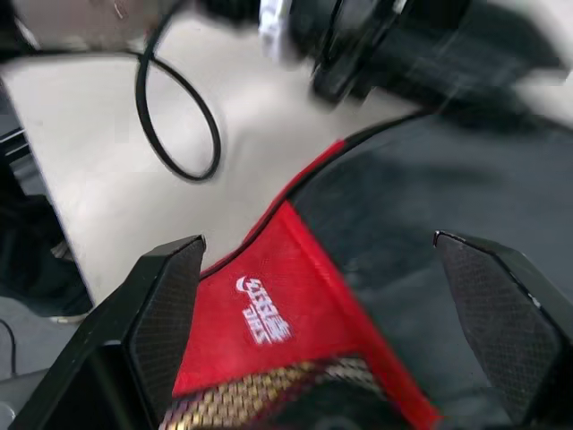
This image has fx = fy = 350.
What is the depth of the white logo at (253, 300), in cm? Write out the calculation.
Actual span ≈ 3.8 cm
Edge pixels: (241, 277), (277, 342)
Apparent span = sqrt((277 - 241)^2 + (342 - 277)^2) = 74 px
Depth = focal length * actual span / apparent span = 350 * 3.8 / 74 = 18.0 cm
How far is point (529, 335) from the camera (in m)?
0.07
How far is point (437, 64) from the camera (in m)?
0.14
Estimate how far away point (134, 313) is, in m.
0.06
